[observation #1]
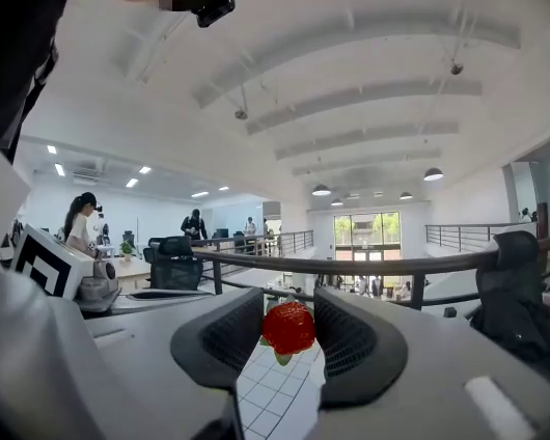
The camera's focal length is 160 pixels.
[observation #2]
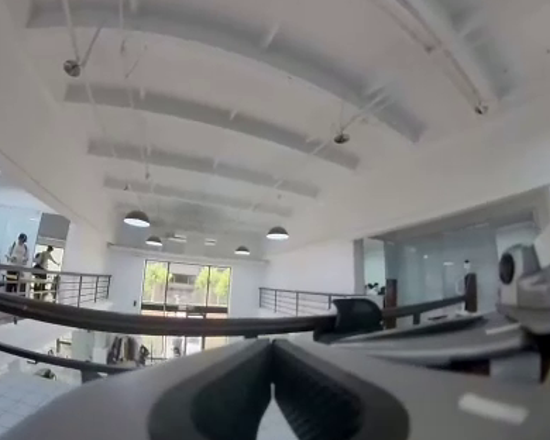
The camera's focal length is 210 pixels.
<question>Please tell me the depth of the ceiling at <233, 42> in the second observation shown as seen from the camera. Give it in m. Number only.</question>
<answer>1.93</answer>
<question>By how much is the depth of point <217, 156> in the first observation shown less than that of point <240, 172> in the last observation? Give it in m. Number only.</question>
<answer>1.70</answer>
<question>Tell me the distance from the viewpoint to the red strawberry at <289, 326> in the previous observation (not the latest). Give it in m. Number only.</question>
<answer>0.09</answer>
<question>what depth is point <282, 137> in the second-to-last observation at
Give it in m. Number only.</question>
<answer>4.00</answer>
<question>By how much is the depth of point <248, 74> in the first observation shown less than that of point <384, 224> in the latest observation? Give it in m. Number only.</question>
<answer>2.17</answer>
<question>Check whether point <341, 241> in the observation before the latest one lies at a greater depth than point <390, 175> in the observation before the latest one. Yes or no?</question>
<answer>yes</answer>
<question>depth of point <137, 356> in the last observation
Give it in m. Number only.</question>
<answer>4.72</answer>
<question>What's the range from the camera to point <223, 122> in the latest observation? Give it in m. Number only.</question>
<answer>3.25</answer>
